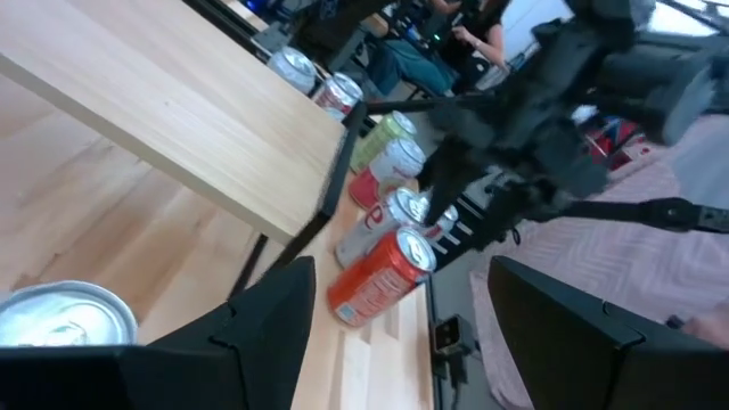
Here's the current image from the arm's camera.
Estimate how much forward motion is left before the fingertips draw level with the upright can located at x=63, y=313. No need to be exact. 32 millimetres.
